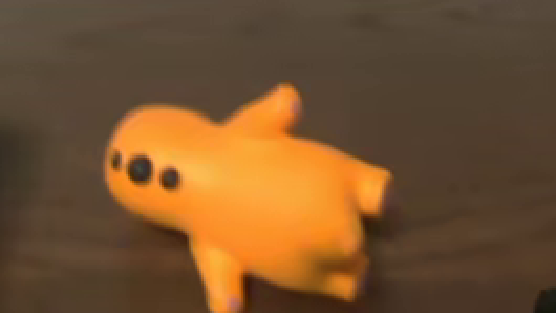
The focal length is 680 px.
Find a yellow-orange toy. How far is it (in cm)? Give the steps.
Pixel: (263, 194)
Edges: (148, 218), (388, 181)
Size in pixels = sqrt((388 - 148)^2 + (218 - 181)^2) = 243 px
True size: about 11.1 cm
Distance from the camera = focal length * true size / size in pixels = 680 * 11.1 / 243 = 31.1 cm
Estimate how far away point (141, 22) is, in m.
0.559
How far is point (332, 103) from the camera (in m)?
0.447
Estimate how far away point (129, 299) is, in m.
0.316
